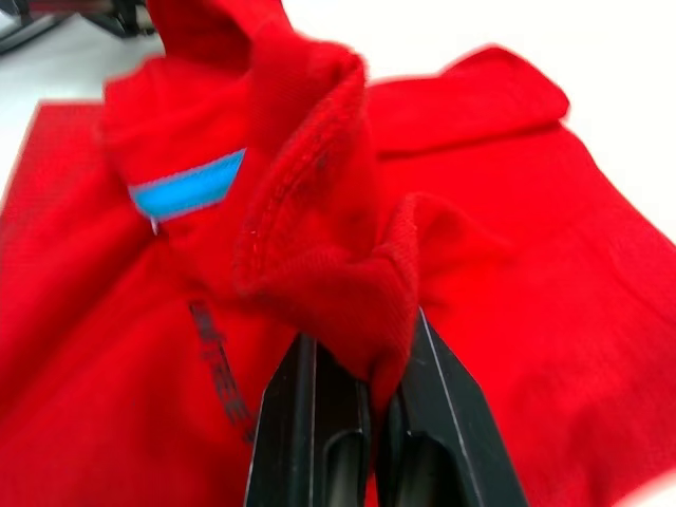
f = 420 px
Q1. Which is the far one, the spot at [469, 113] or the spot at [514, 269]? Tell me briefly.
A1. My answer is the spot at [469, 113].

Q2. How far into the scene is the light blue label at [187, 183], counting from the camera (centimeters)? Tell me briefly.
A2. Somewhere near 14.5 cm.

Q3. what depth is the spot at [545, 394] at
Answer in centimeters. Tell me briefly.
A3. Around 11.7 cm.

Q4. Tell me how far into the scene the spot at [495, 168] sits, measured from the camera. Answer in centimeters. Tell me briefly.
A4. Approximately 17.5 cm.

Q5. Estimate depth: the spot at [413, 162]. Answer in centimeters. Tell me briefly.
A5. It's 17.3 cm away.

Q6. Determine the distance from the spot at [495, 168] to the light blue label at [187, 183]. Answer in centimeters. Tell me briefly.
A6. About 12.5 cm.

